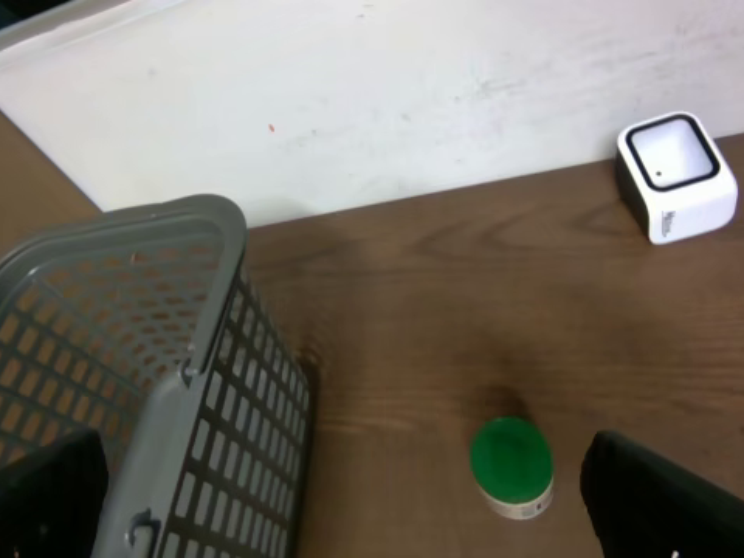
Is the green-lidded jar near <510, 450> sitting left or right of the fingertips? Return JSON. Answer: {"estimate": "right"}
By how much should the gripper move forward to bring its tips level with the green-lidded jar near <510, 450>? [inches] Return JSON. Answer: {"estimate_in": 9.5}
